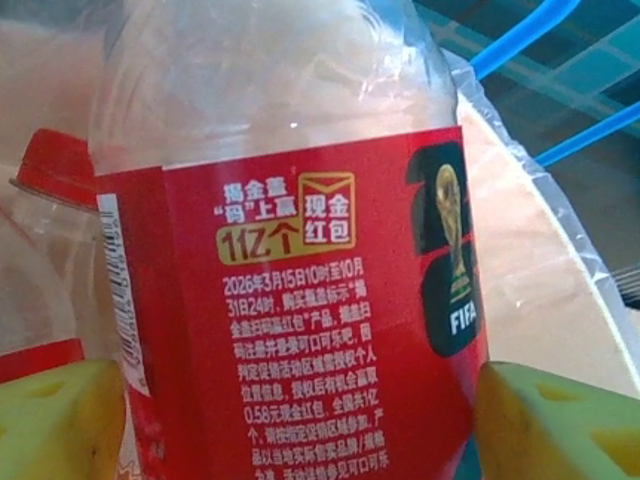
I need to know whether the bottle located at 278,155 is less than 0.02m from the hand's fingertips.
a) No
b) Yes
a
